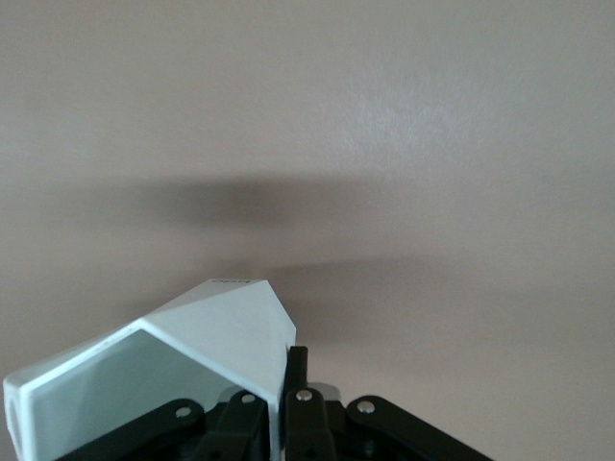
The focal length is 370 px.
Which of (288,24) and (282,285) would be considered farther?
(282,285)

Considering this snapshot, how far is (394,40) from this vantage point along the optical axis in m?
0.207

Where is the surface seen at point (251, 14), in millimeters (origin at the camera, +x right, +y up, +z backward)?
(-33, 124, -210)

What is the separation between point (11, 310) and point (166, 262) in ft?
0.402

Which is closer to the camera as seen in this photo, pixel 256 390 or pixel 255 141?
pixel 256 390

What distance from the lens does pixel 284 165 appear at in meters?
0.226

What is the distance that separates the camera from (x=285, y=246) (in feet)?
0.776

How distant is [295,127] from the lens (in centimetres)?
22.1

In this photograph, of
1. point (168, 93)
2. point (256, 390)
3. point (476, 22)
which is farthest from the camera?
point (168, 93)

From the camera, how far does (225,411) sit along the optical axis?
0.111 m

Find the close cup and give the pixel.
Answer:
(191, 365)

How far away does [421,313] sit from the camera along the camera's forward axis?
0.783ft

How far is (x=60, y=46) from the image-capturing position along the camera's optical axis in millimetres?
221

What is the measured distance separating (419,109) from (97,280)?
235mm

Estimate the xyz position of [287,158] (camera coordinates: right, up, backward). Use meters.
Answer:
(-0.013, 0.044, -0.225)

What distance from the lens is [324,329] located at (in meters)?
0.246

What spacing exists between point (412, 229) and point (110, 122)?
0.650ft

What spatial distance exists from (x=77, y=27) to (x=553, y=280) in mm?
326
